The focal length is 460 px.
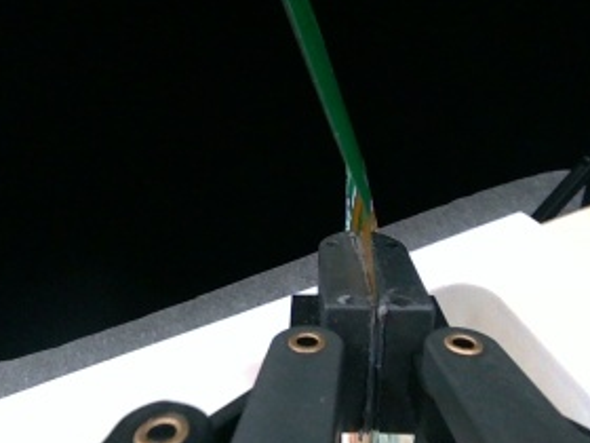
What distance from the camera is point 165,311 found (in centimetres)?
116.2

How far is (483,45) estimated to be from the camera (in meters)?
0.948

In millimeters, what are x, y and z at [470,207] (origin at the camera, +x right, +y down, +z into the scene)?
(549, -42, 1410)

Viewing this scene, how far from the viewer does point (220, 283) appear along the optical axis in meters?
1.080

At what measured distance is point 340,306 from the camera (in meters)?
0.079

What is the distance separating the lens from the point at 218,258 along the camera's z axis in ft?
3.393

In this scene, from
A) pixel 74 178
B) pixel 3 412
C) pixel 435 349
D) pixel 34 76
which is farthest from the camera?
pixel 74 178

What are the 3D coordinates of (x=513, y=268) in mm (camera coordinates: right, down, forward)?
(183, 40, 376)

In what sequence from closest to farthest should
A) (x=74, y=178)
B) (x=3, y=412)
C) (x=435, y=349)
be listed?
(x=435, y=349) < (x=3, y=412) < (x=74, y=178)

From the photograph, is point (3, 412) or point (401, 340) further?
point (3, 412)

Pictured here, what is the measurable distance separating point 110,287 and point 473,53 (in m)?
0.929

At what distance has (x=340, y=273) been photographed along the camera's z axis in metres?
0.090

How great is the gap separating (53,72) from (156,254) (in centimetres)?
40.2

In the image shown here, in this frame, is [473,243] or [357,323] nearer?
[357,323]

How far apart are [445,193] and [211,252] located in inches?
23.68

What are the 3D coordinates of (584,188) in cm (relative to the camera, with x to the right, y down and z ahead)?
(81.0, -9.1, 124.7)

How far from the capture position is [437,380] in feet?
0.211

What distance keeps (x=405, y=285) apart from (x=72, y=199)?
3.000ft

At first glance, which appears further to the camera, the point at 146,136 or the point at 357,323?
the point at 146,136

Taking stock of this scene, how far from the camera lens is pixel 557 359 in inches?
8.07

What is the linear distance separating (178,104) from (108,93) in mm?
114

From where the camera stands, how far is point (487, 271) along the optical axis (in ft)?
1.241

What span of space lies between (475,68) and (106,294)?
945 millimetres
